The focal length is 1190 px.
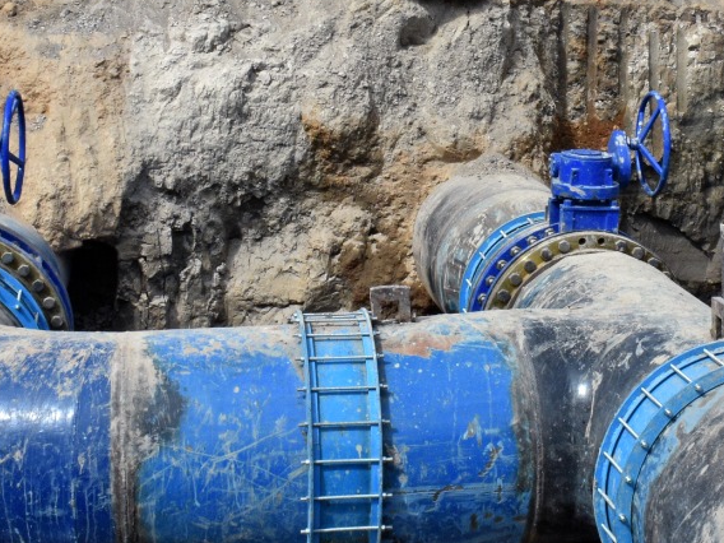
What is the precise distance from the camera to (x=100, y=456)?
15.0 feet

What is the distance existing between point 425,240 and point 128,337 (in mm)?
3386

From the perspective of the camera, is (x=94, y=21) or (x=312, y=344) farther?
(x=94, y=21)

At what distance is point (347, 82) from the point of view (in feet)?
28.0

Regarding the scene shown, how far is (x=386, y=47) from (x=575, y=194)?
2.86 metres

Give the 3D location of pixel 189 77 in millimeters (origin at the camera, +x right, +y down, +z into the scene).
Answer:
(-1222, -1378, 8362)

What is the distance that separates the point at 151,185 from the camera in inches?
329

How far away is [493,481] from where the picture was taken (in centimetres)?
482

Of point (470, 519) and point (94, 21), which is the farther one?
point (94, 21)

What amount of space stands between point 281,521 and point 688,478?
5.37 feet

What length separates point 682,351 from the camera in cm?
447

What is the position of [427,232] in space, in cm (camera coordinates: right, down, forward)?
(44, -26, 795)

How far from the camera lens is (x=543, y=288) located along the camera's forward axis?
5919mm

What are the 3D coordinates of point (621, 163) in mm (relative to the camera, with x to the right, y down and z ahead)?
(1390, -579, 6328)

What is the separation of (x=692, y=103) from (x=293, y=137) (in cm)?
322

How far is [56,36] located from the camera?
8.43 m

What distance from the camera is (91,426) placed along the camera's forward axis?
15.0 feet

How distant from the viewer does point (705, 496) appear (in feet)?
12.3

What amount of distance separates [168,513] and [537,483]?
1.47 meters

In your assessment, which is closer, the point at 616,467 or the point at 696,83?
the point at 616,467

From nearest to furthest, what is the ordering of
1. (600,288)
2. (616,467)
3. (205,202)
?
1. (616,467)
2. (600,288)
3. (205,202)

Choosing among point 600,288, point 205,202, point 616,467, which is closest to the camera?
point 616,467

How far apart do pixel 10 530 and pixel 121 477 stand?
1.61ft
